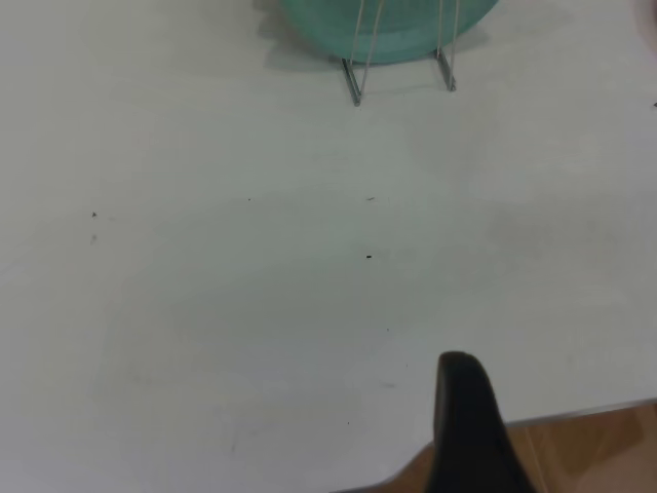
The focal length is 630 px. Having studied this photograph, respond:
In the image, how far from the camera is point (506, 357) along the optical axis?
0.435 m

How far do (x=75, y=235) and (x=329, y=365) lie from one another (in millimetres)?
217

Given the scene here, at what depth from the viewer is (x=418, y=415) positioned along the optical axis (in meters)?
0.417

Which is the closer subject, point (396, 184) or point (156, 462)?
point (156, 462)

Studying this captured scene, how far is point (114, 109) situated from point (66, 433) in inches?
10.60

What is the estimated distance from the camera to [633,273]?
0.467 m

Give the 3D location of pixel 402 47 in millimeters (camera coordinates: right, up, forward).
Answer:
(58, 180, 550)

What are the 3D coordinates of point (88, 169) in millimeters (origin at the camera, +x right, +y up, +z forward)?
(-197, 67, 506)

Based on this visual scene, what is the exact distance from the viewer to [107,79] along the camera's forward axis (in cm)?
55.0

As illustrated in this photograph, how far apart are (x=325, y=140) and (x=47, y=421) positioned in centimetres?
29.2

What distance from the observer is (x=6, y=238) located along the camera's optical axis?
0.478 meters

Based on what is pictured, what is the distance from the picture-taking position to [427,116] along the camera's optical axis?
534 mm

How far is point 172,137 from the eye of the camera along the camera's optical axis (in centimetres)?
52.2

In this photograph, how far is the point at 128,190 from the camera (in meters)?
0.498

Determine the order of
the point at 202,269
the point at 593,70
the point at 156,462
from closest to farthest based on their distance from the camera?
the point at 156,462 < the point at 202,269 < the point at 593,70

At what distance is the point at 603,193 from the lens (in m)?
0.499

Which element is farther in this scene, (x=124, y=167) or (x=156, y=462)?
(x=124, y=167)

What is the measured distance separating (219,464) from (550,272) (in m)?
0.270

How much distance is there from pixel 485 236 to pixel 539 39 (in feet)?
0.711

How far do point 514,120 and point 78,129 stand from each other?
0.364 m

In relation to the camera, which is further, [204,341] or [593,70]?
[593,70]

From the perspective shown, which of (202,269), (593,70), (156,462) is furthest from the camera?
(593,70)

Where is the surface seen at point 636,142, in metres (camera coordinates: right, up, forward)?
(0.248, 0.092, 0.523)
